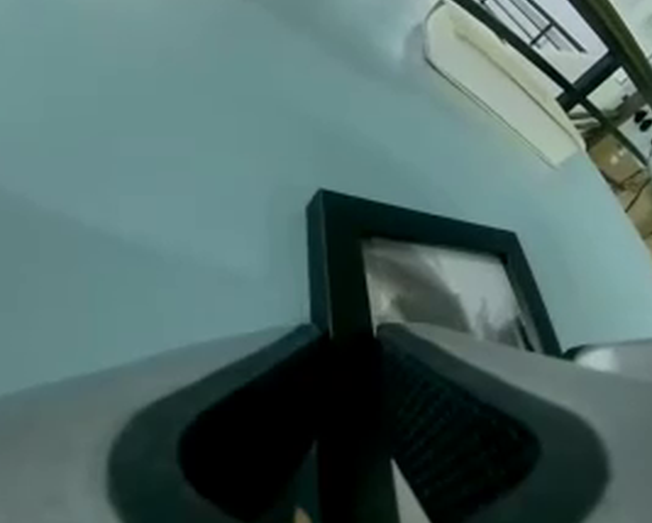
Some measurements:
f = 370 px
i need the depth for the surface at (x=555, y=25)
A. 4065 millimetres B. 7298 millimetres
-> A
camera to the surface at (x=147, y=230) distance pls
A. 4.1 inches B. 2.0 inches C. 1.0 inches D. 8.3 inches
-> A
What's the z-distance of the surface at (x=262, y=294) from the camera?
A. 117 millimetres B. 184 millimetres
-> A
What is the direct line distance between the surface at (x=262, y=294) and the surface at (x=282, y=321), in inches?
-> 0.4 inches
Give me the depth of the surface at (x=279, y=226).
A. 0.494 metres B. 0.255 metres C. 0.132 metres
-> C
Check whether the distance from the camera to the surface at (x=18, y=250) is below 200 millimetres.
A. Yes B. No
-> A
